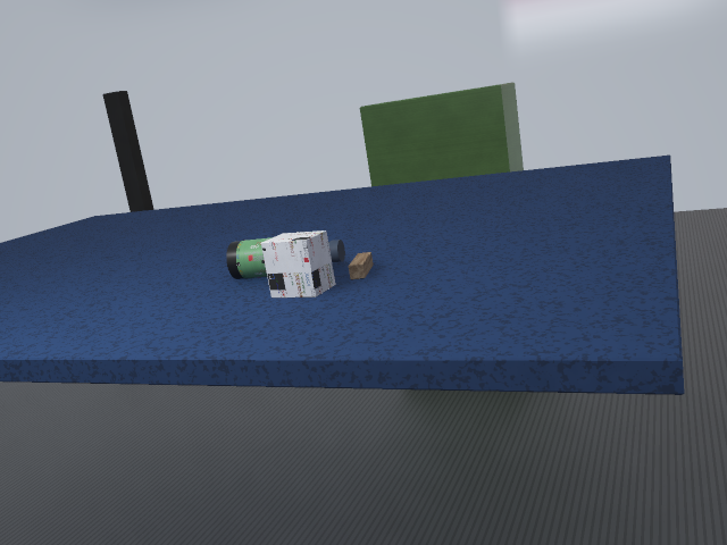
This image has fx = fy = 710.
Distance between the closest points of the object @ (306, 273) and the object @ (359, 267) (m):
0.024
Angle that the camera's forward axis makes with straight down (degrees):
77
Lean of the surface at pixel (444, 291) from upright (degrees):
90
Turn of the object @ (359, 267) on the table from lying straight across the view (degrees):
80
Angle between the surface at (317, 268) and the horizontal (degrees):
89
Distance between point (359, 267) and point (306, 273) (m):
0.083
